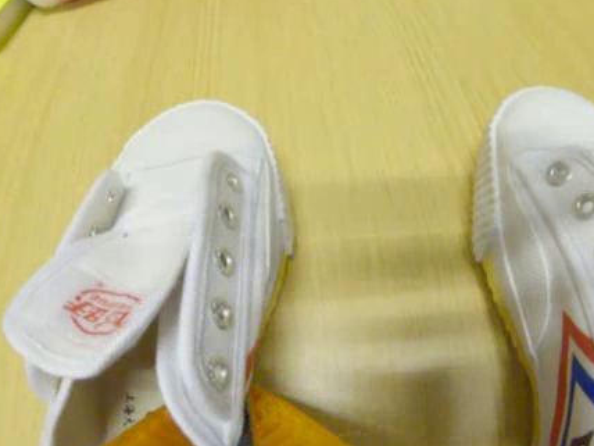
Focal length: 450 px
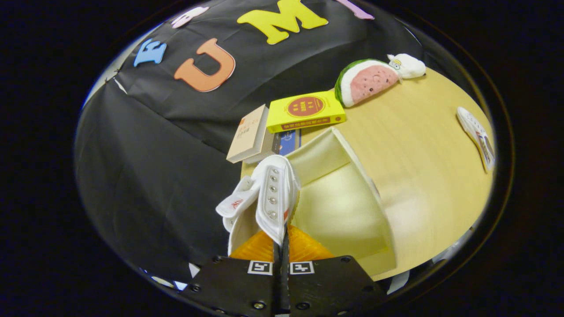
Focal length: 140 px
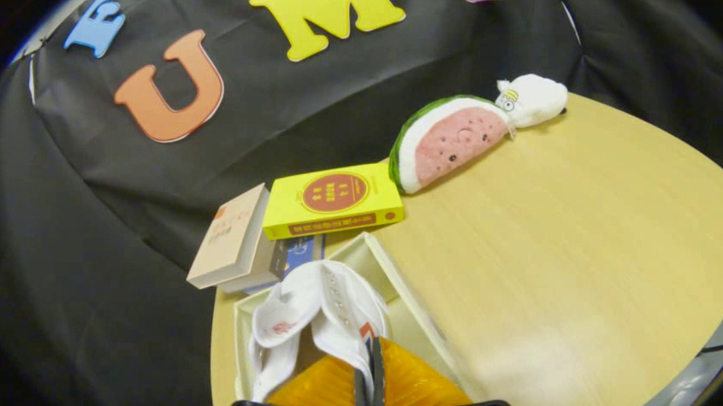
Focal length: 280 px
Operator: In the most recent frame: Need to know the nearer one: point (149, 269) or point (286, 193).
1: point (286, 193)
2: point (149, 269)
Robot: 1
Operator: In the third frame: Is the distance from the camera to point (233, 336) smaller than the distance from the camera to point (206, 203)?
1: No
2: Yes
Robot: 2
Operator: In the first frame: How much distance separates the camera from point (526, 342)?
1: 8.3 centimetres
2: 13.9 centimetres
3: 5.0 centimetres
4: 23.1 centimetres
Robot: 2
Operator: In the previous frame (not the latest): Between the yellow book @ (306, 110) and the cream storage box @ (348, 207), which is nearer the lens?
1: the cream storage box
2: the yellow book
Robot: 1
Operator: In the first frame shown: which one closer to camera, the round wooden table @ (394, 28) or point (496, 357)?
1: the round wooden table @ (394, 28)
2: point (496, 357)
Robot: 2
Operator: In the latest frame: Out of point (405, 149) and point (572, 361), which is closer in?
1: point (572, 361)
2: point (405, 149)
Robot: 1
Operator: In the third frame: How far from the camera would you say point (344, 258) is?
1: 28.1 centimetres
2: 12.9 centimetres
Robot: 1
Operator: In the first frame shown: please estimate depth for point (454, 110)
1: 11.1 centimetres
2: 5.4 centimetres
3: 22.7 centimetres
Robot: 3
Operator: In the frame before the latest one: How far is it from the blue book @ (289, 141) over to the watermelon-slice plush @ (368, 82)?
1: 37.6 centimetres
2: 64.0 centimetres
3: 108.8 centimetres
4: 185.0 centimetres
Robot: 1
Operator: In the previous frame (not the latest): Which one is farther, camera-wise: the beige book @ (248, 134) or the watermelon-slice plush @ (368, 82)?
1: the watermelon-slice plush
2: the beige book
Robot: 2
